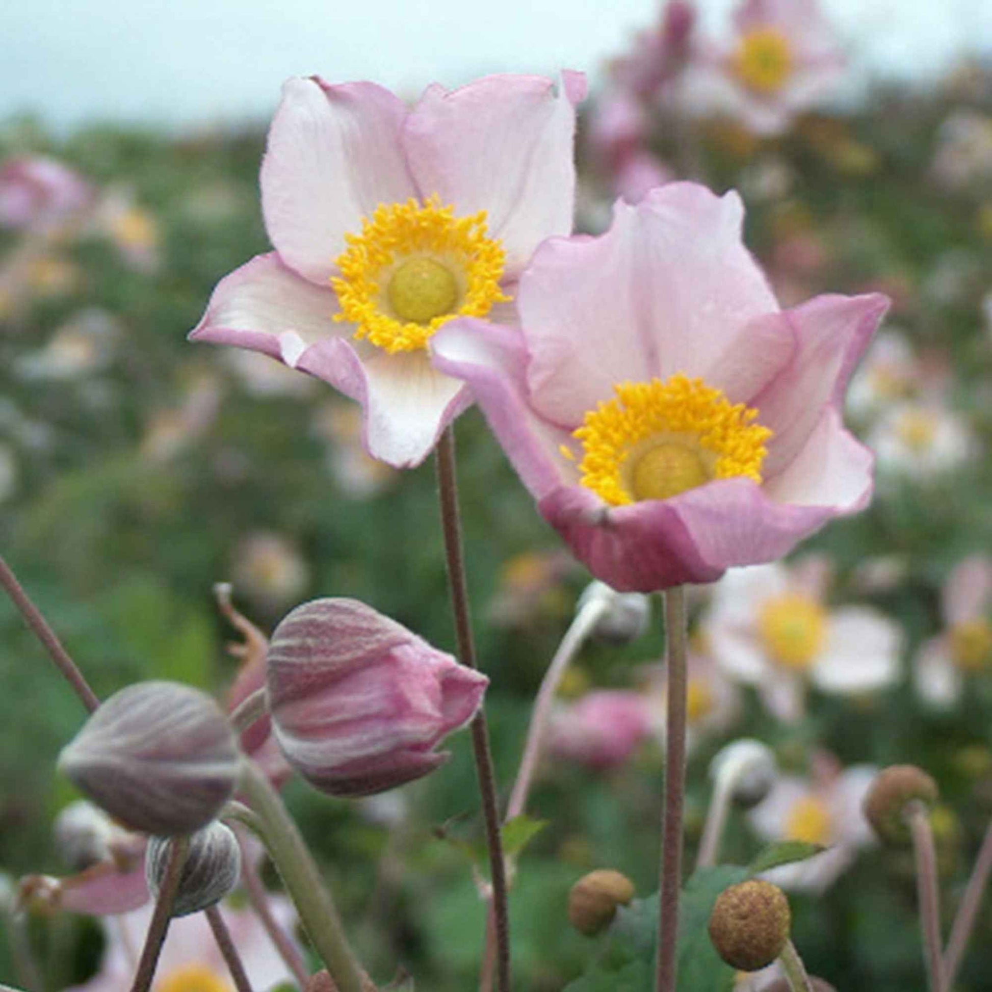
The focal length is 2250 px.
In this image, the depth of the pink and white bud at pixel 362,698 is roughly 23 cm.
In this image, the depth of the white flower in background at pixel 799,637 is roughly 58 cm.
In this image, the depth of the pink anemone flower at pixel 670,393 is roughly 27 cm.
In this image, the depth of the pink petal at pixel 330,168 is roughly 29 cm.
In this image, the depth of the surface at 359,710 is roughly 23 cm.
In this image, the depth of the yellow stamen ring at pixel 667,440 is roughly 26 cm.
